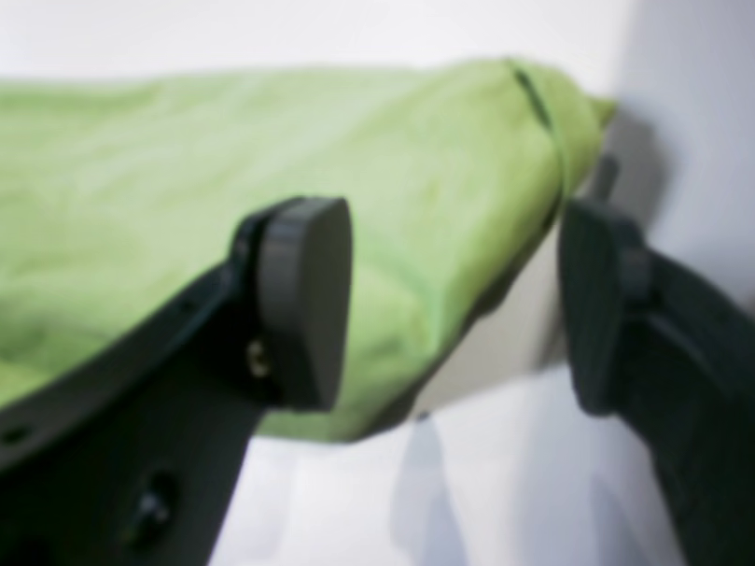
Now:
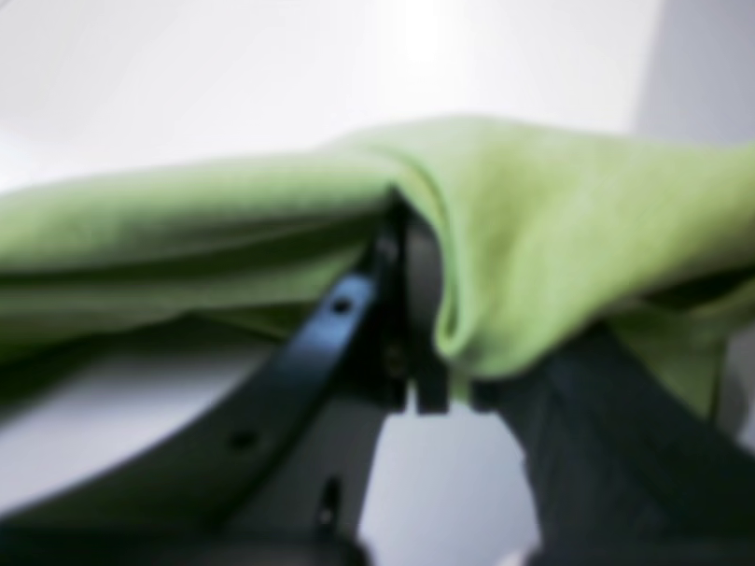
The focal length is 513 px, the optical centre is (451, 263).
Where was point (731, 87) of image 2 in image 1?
out of view
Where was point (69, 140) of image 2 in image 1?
out of view
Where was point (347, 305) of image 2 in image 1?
on the gripper
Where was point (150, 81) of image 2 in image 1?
out of view
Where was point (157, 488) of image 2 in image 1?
on the gripper
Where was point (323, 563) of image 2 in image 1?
on the gripper
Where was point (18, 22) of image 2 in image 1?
out of view
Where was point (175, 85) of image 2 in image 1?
out of view
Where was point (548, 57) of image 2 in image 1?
out of view
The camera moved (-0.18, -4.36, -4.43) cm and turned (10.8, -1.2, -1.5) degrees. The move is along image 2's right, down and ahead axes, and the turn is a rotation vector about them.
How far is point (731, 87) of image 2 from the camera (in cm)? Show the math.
Same point in image 1: out of view, so can't triangulate
Depth ≈ 34.8 cm
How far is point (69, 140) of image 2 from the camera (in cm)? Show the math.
Same point in image 1: out of view, so can't triangulate
Depth ≈ 41.9 cm
